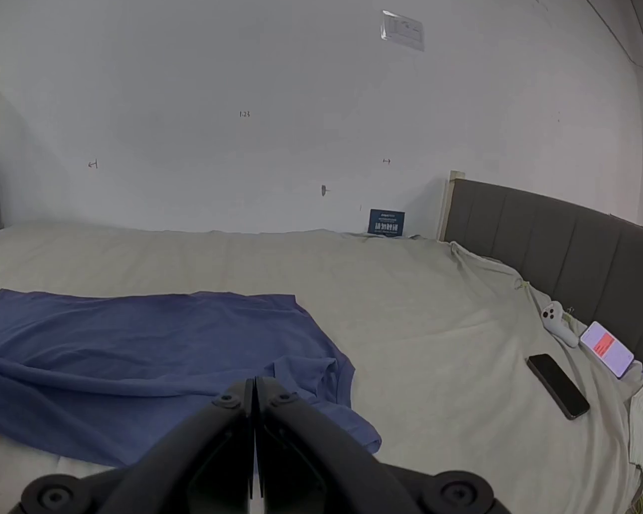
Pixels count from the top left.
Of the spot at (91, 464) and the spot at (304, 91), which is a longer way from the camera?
The spot at (304, 91).
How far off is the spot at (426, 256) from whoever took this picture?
0.933 m.
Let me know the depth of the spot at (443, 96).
1.144 m.
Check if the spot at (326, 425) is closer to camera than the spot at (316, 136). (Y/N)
Y.
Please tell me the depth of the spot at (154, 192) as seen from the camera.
0.960 m.
